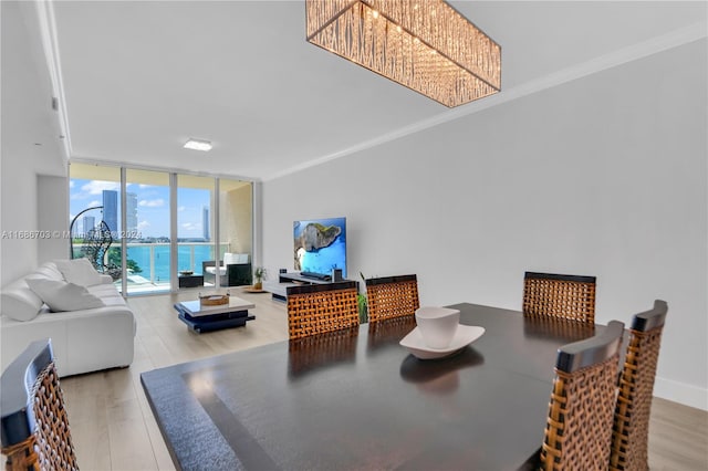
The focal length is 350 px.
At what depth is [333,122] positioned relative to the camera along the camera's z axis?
13.5 feet

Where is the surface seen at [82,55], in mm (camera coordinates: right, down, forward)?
(-2032, -1345, 2594)

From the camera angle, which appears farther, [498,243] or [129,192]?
[129,192]

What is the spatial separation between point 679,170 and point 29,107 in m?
4.81

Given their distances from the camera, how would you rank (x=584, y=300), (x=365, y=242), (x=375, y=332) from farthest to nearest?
(x=365, y=242), (x=584, y=300), (x=375, y=332)

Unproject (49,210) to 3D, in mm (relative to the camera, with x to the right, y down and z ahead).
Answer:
(-4987, -407, 5672)

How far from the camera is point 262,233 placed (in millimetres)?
7973

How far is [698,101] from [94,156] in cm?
749

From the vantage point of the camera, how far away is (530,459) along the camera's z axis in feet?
2.16

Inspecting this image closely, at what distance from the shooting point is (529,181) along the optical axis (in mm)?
3119

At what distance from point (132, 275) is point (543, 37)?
7.19 meters

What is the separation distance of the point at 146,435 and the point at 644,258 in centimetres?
348

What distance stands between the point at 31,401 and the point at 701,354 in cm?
329

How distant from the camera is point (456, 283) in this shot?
3688mm

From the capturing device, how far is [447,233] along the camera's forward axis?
3791 mm

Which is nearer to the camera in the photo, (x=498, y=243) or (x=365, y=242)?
(x=498, y=243)

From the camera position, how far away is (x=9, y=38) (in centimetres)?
185

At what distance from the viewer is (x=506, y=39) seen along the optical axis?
242 centimetres

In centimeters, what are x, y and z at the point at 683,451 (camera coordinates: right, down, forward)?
(176, 116, 186)

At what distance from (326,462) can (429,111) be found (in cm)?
367

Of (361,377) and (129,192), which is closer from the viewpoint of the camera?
(361,377)

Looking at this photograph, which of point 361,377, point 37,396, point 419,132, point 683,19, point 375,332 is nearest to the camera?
point 37,396

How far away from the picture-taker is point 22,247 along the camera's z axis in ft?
14.0
